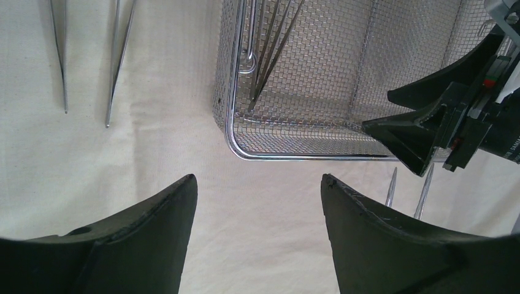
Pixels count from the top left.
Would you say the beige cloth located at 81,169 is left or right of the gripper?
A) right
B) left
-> B
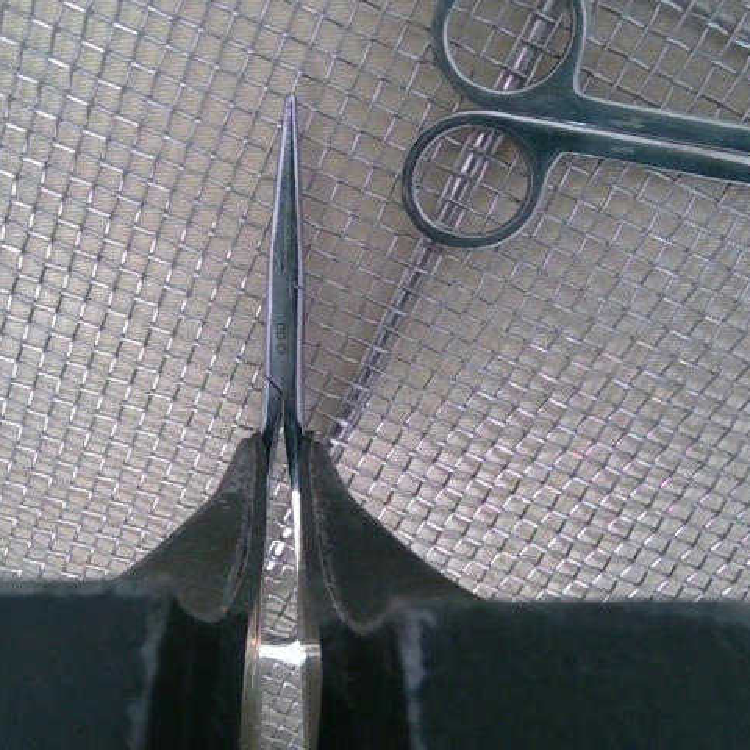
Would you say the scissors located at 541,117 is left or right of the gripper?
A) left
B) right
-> B
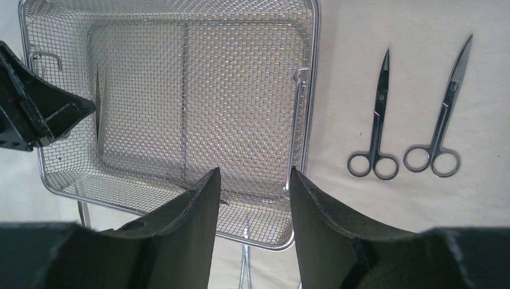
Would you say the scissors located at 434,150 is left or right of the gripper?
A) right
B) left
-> A
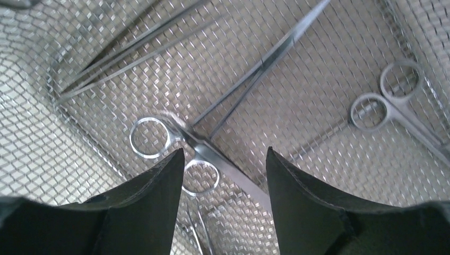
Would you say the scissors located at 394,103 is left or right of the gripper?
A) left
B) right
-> B
